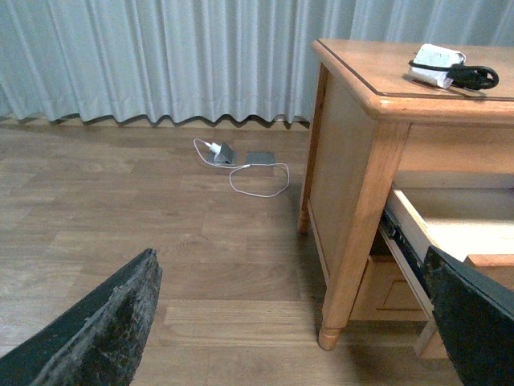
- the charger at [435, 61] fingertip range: 14.2 inches
